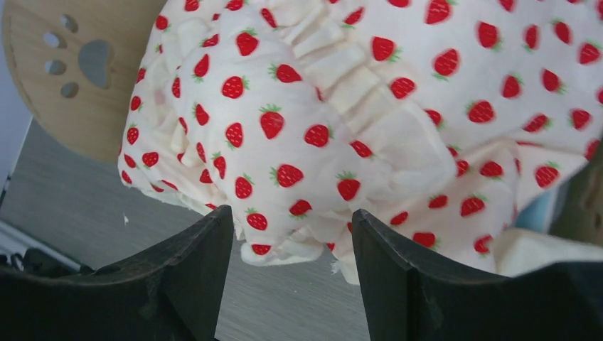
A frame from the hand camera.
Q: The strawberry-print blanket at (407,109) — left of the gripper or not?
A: Nope
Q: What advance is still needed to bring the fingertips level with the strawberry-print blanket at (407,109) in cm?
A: About 8.4 centimeters
